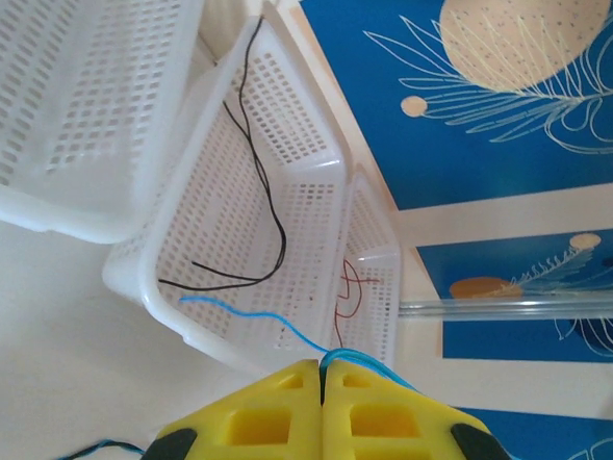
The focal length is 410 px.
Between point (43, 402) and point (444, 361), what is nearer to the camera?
point (43, 402)

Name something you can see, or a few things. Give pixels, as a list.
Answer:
- blue wire (256, 316)

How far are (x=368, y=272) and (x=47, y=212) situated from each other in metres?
0.65

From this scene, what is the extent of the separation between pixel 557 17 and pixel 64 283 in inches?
21.81

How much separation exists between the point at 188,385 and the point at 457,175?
0.51 metres

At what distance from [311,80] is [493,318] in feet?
2.44

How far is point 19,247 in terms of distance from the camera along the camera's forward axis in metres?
0.30

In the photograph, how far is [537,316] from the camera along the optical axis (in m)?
0.94

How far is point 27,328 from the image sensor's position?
0.30 meters

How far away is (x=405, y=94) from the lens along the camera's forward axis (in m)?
0.56

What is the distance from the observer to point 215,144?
50.4 centimetres

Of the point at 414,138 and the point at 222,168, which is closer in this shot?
the point at 222,168

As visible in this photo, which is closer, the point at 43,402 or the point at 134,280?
the point at 134,280

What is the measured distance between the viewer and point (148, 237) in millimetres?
281

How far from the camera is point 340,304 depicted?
2.548 feet

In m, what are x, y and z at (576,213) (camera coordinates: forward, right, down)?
(0.684, 0.462, -0.028)

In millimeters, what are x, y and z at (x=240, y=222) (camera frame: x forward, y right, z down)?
(532, -85, -10)

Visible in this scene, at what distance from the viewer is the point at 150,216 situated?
289 millimetres
